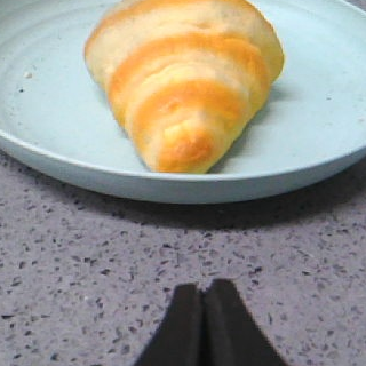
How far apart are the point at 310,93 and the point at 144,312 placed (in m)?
0.148

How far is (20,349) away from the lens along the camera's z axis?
15.7 cm

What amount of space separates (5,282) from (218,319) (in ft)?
0.328

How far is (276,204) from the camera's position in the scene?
209 mm

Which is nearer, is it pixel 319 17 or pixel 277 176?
pixel 277 176

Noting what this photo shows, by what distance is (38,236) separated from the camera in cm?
19.1

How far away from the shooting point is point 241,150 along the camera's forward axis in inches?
9.09

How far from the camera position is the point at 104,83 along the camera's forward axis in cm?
23.4

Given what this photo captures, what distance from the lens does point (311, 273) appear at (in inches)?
7.18

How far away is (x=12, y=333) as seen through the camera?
0.161 meters

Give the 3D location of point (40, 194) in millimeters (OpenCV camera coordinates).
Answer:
(-52, 4, 207)

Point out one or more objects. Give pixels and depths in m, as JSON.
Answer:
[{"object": "bread", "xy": [183, 64], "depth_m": 0.216}, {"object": "mint-green plate", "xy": [343, 104], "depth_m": 0.257}]

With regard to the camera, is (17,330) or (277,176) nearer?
(17,330)

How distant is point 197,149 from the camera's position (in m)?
0.205

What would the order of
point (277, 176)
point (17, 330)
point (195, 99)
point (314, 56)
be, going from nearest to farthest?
point (17, 330), point (277, 176), point (195, 99), point (314, 56)

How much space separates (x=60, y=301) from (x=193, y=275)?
0.137 feet

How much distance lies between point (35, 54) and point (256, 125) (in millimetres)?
117

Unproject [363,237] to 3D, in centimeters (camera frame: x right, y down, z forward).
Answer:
(6.4, 1.9, 19.7)
